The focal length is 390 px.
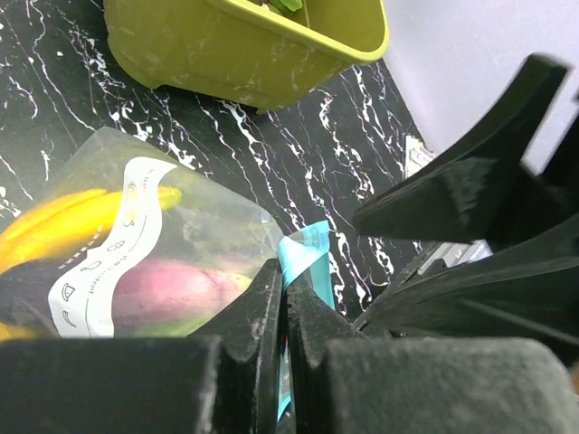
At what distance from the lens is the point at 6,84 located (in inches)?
13.14

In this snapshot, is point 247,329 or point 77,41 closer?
point 247,329

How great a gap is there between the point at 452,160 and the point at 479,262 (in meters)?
0.066

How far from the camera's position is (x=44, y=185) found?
1.086ft

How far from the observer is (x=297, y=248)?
13.2 cm

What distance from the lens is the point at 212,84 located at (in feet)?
1.355

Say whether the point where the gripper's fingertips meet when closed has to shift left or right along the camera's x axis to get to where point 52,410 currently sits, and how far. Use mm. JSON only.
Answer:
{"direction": "left", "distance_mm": 17}

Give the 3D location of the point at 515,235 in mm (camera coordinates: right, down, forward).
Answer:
(117, 10, 202)

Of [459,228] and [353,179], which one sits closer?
[459,228]

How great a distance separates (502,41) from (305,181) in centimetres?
43.2

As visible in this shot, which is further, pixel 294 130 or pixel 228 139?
pixel 294 130

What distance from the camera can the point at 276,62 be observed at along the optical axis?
0.383 m

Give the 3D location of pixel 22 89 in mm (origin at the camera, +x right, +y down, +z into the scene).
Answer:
(-235, -112, 340)

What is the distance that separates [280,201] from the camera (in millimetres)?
493

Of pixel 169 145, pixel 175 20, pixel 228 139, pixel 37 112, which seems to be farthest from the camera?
pixel 228 139

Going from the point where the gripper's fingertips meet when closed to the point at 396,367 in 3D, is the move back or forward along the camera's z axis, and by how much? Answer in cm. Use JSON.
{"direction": "back", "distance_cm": 11.6}

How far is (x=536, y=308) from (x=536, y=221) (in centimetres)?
5.2

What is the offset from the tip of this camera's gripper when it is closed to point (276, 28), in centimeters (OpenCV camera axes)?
(-0.9, -17.5, 17.3)

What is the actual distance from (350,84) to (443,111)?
0.220 m

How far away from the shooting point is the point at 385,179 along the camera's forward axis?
0.646m

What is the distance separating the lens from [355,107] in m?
0.647

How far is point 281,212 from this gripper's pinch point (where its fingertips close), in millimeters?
339

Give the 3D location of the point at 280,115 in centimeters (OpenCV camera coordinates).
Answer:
(-1.3, -13.8, 53.2)

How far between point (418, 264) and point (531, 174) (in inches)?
18.45

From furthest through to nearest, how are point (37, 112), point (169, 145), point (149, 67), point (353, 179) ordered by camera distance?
point (353, 179) > point (169, 145) > point (149, 67) > point (37, 112)

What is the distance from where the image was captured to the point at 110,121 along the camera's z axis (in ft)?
1.257

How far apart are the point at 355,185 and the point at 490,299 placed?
0.445 m
